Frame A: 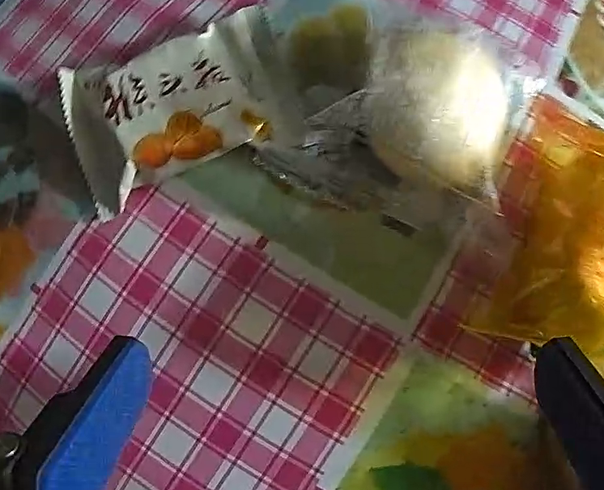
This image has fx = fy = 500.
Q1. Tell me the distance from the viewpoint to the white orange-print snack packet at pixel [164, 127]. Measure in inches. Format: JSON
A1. {"value_in": 7}

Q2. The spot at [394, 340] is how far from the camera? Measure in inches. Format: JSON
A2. {"value_in": 7}

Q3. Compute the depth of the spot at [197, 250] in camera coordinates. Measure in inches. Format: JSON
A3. {"value_in": 7}

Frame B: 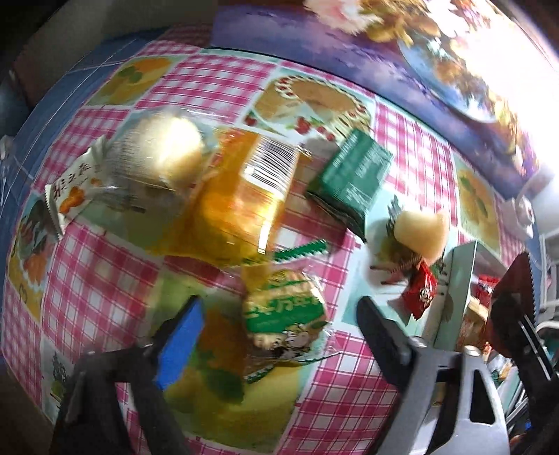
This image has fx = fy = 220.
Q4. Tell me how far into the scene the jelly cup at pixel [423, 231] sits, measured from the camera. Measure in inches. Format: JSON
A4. {"value_in": 5}

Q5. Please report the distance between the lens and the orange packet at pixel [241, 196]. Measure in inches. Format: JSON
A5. {"value_in": 4}

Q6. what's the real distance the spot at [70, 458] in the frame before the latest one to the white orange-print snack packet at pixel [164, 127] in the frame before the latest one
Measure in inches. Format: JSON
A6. {"value_in": 5}

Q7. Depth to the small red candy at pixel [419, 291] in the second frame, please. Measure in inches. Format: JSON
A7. {"value_in": 5}

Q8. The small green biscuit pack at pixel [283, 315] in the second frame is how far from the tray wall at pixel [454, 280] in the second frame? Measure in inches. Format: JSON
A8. {"value_in": 6}

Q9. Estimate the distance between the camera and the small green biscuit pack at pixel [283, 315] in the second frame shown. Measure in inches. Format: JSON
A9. {"value_in": 4}

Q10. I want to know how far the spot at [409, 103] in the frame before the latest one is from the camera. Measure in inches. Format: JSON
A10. {"value_in": 6}

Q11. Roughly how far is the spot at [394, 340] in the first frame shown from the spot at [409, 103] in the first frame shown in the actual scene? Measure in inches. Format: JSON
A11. {"value_in": 3}

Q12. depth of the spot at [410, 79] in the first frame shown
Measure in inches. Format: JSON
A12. {"value_in": 6}

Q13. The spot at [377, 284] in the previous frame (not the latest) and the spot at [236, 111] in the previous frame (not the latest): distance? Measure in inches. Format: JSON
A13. {"value_in": 3}

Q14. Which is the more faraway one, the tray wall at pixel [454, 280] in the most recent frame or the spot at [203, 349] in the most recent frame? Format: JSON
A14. {"value": "tray wall at pixel [454, 280] in the most recent frame"}

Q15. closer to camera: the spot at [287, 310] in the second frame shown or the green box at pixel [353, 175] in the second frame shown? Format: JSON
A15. {"value": "spot at [287, 310] in the second frame shown"}

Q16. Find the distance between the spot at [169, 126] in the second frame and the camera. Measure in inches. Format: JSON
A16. {"value_in": 4}

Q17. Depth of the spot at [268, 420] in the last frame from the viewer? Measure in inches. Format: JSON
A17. {"value_in": 4}

